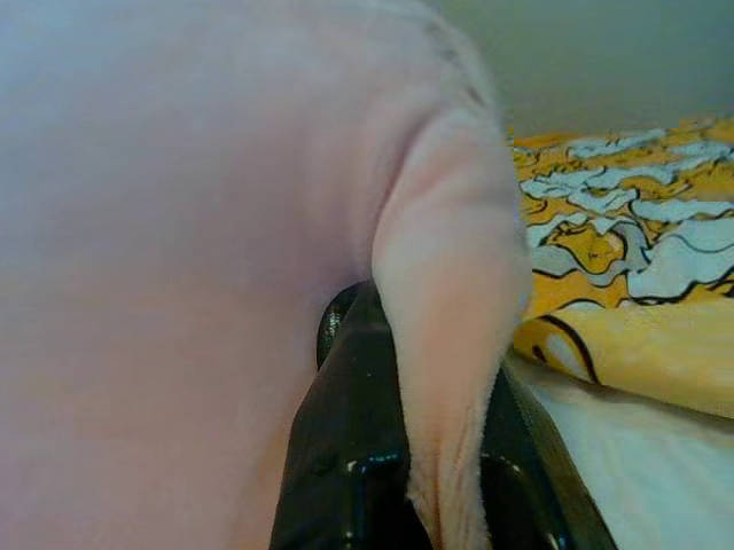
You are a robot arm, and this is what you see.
<question>Depth comparison between point (607, 195) and point (275, 203): which is farther?</question>
<answer>Point (607, 195).</answer>
<question>From where this photo was taken, how far away is point (389, 430)?</question>
<answer>6 centimeters.</answer>
<question>How far off is point (240, 220) from whoever took this picture?</question>
<answer>10 centimeters.</answer>
<question>Now find how far point (450, 416) is from point (716, 518).</question>
<answer>27 centimeters.</answer>
<question>From the camera, how far is point (450, 416)?</question>
<answer>6 centimeters.</answer>
<question>Range to point (716, 518)?</question>
<answer>24 centimeters.</answer>
<question>What's the distance from my viewpoint to point (588, 285)?</question>
<answer>44 centimeters.</answer>
<question>How far are point (389, 430) and point (275, 203) from each other?</question>
<answer>6 centimeters.</answer>
